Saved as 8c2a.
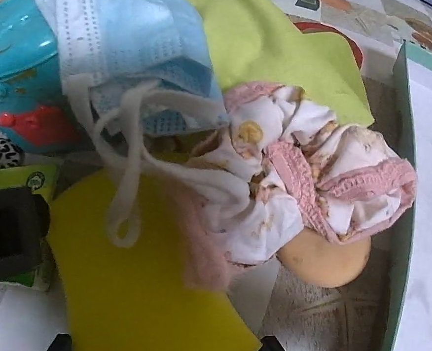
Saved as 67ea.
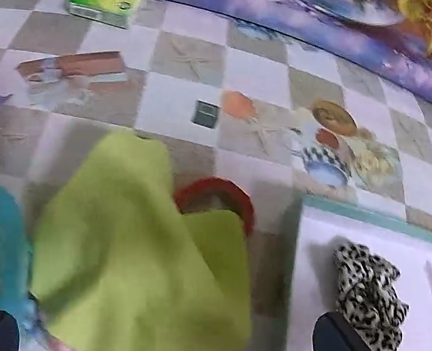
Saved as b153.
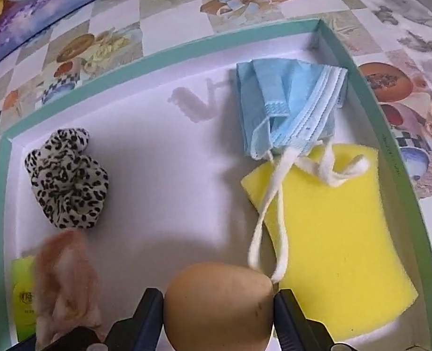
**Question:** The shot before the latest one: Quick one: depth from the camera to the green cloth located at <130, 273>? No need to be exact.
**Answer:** 17 cm

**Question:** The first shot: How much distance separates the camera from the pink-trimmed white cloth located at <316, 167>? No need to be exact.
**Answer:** 10 cm

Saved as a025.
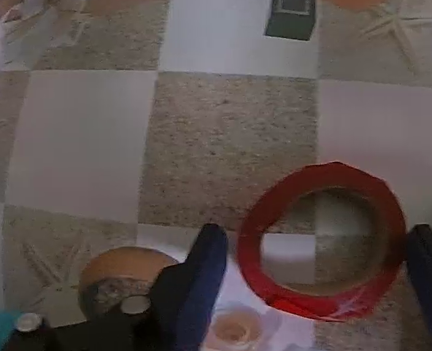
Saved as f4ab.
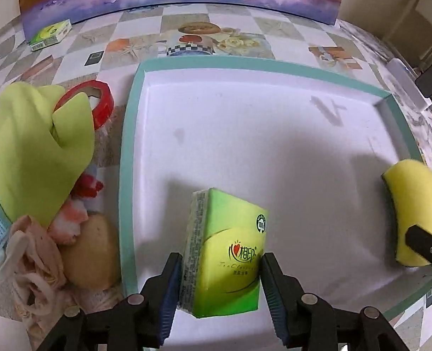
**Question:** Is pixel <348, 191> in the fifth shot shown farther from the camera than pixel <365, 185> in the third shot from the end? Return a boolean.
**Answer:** true

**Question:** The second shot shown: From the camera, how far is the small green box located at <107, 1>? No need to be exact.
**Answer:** 31 cm

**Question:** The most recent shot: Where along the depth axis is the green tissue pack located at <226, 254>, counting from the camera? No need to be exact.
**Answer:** 10 cm

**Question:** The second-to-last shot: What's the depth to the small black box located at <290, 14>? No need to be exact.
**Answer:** 15 cm

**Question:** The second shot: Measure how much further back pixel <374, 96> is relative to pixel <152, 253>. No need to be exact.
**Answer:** 21 cm

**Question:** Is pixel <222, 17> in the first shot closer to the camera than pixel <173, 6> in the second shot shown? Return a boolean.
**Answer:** true

